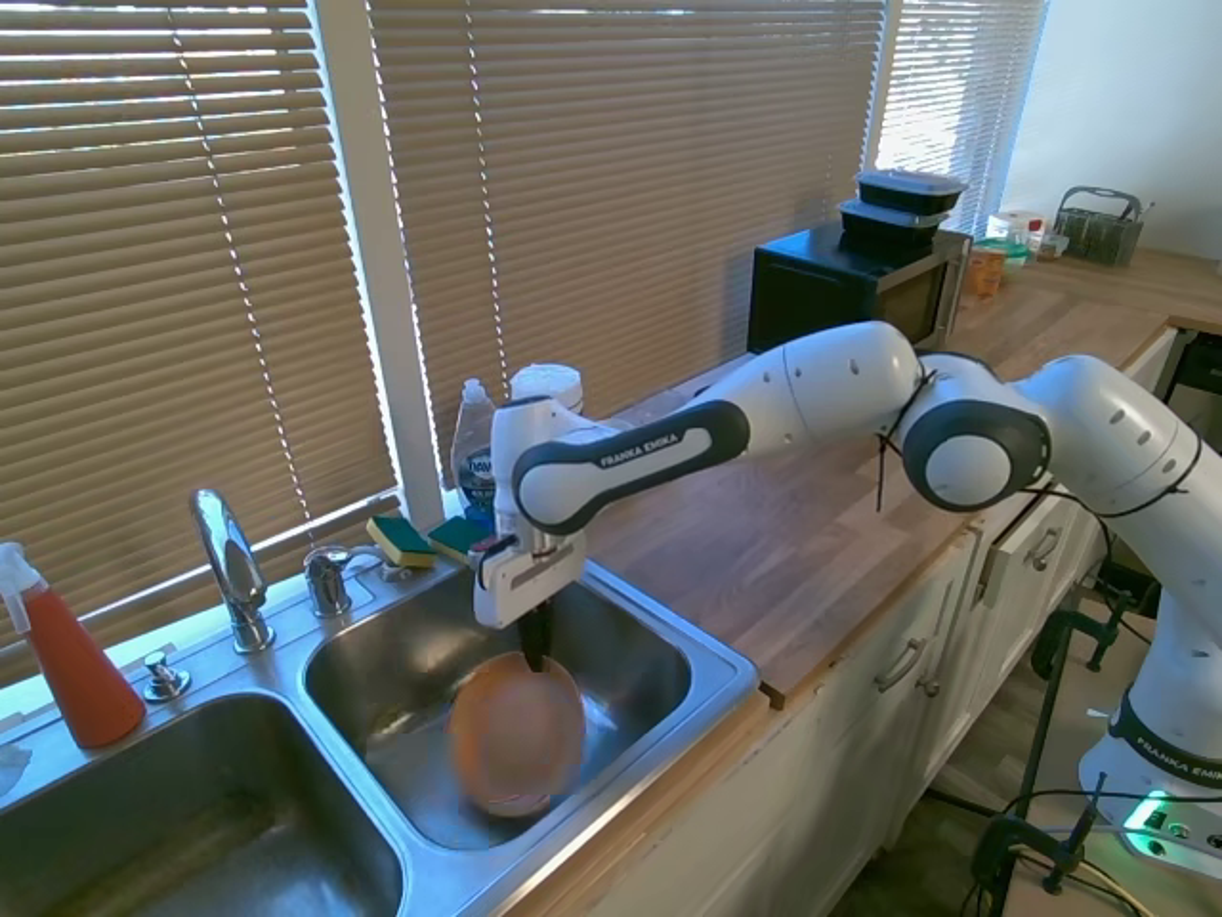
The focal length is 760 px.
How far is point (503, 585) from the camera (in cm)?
88.4
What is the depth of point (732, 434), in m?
0.745
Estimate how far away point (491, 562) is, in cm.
88.4
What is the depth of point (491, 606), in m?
0.879
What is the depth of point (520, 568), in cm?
91.2
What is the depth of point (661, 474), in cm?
76.5
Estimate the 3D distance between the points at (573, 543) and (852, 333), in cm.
46.0
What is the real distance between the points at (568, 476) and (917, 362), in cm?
36.1
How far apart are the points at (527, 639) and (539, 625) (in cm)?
2.3
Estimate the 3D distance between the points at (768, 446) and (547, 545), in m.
0.303
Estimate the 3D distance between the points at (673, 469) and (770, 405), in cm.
11.4
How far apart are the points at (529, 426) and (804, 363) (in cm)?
32.0
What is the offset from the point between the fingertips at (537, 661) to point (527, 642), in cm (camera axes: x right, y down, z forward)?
-1.0, -2.9, -1.9
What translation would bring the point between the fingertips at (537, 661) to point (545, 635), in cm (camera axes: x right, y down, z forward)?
1.1, -3.7, -0.9
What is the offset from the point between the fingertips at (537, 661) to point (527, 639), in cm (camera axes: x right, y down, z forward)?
-1.0, -3.5, -2.2
